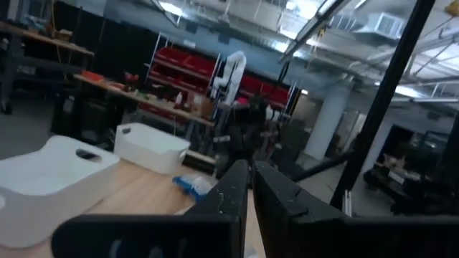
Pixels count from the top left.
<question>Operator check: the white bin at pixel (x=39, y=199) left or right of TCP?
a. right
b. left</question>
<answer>b.</answer>
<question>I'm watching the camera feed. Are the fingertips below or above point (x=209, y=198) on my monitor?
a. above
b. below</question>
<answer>a.</answer>
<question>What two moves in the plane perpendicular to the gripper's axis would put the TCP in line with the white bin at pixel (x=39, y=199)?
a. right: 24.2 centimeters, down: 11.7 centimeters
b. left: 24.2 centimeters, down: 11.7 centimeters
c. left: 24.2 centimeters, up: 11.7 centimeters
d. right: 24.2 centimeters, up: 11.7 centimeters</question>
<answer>b.</answer>
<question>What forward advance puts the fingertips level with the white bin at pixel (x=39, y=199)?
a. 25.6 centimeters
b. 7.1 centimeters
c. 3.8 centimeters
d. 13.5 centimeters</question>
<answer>d.</answer>
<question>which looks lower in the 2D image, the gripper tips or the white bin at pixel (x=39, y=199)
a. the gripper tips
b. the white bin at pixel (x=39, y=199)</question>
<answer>b.</answer>
